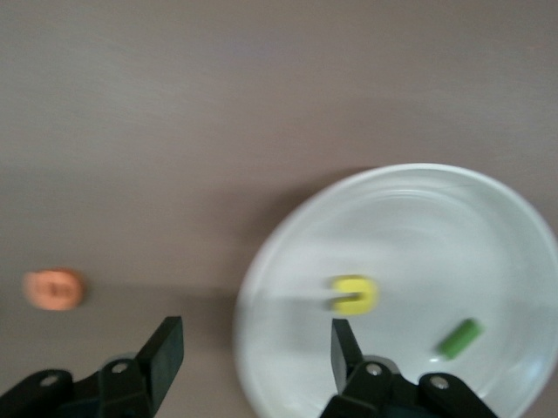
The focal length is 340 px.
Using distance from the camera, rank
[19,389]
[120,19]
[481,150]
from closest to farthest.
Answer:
[19,389] → [120,19] → [481,150]

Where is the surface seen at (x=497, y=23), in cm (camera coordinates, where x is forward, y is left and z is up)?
(19.4, -12.5, 10.9)

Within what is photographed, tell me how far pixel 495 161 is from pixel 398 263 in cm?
8.7

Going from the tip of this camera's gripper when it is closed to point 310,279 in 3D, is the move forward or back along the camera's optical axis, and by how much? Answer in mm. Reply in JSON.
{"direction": "forward", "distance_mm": 44}

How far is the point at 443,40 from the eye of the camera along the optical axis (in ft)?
0.636

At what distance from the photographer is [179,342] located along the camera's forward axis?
0.151m

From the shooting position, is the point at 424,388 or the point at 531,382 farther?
the point at 531,382

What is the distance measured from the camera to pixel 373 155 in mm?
202

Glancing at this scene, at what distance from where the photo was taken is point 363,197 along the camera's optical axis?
0.197 m

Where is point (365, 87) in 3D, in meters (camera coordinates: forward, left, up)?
(0.196, -0.049, 0.072)

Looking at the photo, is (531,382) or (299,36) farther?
(531,382)

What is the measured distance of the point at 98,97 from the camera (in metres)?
0.188

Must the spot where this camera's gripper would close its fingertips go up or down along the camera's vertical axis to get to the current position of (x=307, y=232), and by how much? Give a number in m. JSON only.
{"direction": "up", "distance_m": 0.047}

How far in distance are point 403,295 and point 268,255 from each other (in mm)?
95

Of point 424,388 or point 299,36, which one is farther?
point 299,36

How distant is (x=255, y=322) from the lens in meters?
0.198

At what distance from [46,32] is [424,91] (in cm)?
21.4

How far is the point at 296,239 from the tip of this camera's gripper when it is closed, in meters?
0.057

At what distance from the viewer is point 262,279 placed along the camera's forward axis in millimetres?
192

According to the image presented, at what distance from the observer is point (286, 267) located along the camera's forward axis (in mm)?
201

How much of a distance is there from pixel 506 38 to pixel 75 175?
26.4 centimetres

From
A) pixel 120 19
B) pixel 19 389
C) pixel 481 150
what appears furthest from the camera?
pixel 481 150

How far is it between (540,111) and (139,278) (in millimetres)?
267

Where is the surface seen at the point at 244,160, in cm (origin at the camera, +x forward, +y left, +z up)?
(19.9, 2.2, 2.9)

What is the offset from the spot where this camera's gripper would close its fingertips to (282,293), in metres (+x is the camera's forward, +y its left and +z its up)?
(0.041, -0.012, 0.009)

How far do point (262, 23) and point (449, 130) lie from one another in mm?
126

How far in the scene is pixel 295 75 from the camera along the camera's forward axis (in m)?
0.192
